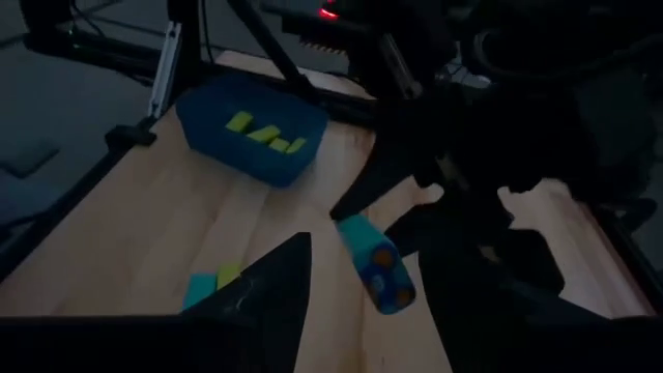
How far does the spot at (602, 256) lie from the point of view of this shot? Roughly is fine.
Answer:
The spot at (602, 256) is at a depth of 19 in.
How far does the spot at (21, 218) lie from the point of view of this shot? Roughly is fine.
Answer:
The spot at (21, 218) is at a depth of 13 in.
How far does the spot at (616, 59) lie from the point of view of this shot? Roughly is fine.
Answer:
The spot at (616, 59) is at a depth of 6 in.
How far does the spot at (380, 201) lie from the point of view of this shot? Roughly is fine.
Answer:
The spot at (380, 201) is at a depth of 19 in.
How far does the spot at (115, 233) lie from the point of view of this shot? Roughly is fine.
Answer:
The spot at (115, 233) is at a depth of 14 in.
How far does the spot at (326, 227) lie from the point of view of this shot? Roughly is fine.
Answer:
The spot at (326, 227) is at a depth of 17 in.
